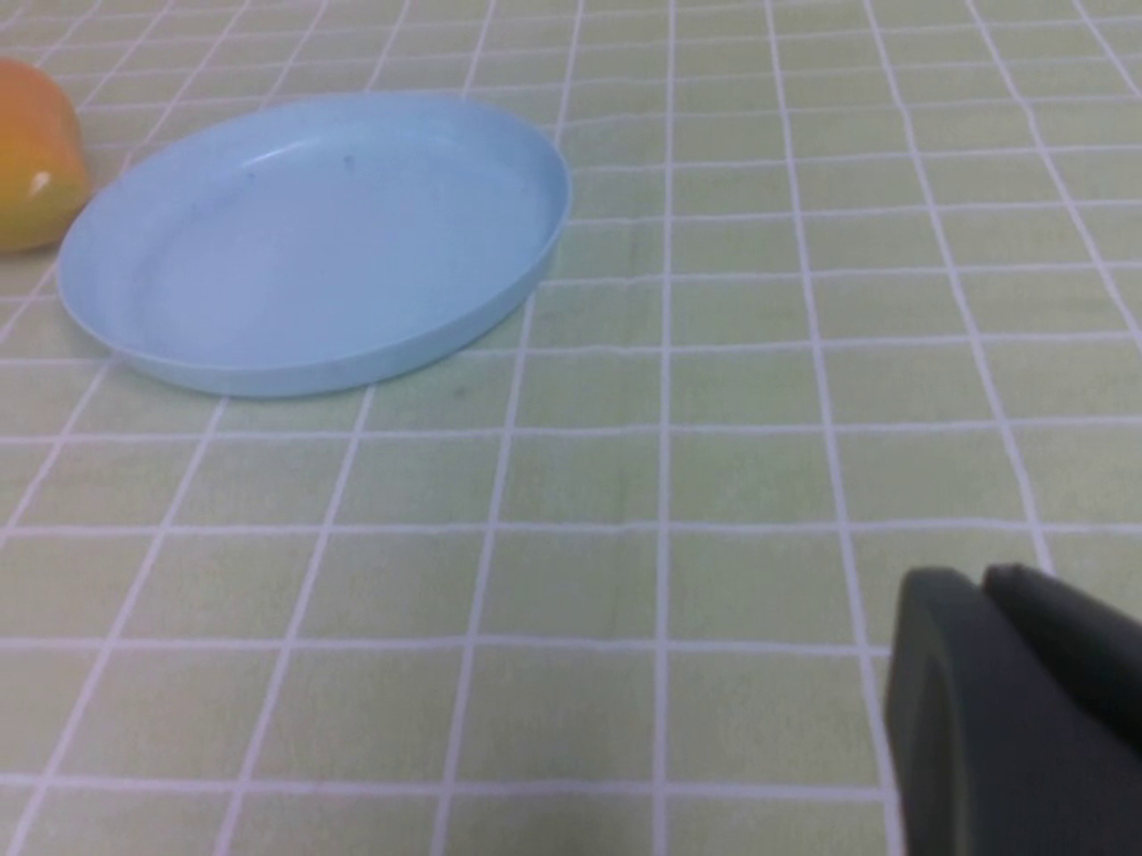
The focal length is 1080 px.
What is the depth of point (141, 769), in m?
0.27
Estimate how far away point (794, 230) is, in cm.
41.9
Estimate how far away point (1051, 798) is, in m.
0.07
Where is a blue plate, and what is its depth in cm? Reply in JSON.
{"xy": [322, 232], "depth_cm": 44.4}
